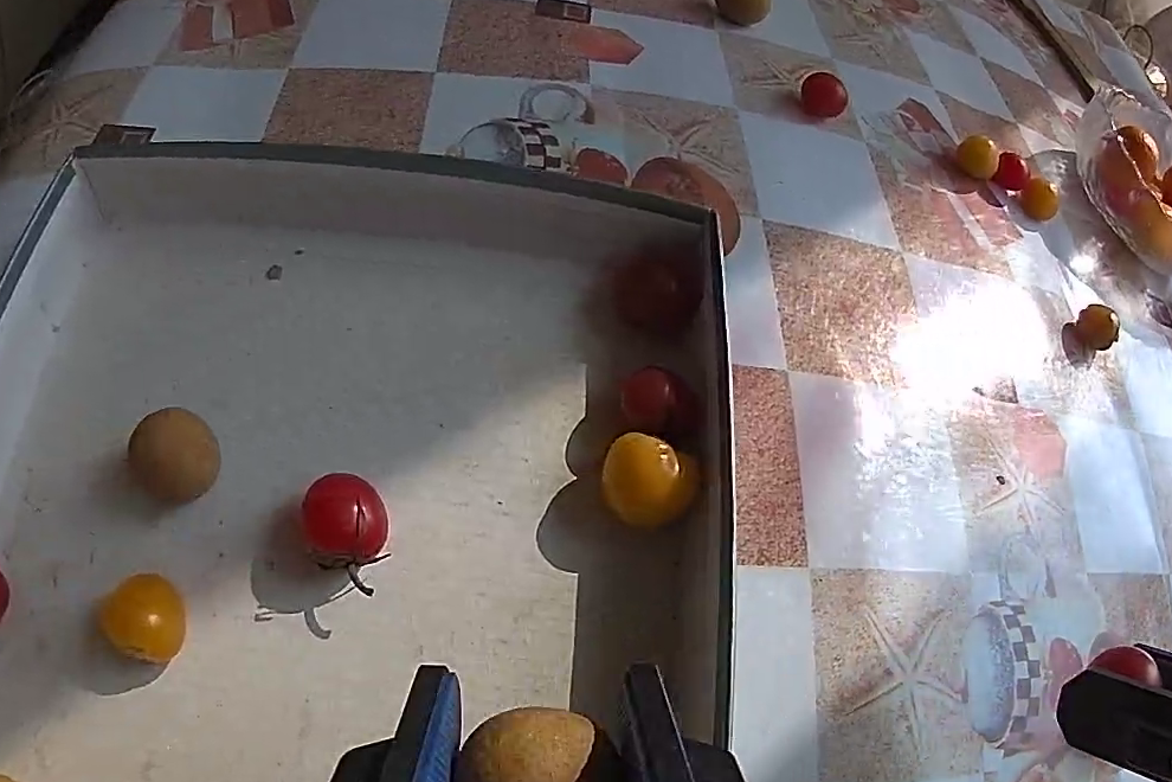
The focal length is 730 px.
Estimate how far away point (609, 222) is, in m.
0.212
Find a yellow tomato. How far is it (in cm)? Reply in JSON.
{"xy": [652, 482], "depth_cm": 18.2}
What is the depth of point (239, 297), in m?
0.209
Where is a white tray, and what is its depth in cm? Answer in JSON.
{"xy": [410, 321], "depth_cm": 21.4}
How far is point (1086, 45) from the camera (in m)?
0.391
